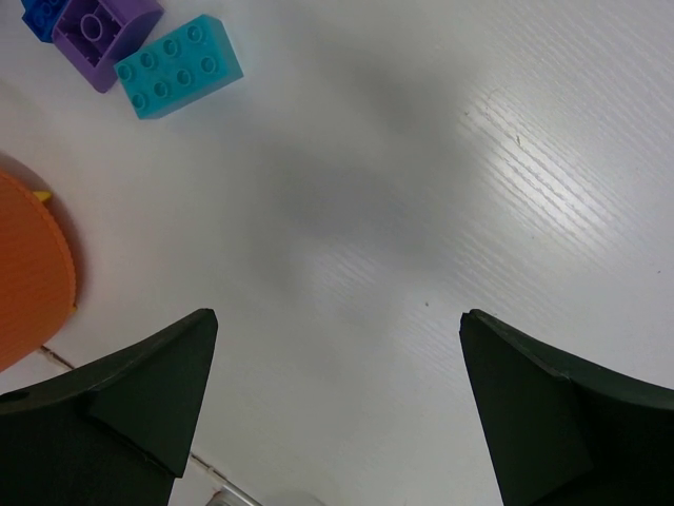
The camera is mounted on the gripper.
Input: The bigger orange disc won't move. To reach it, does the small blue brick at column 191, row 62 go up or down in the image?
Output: down
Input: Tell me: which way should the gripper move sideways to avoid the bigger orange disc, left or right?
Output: right
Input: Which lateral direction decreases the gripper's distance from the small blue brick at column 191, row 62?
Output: left
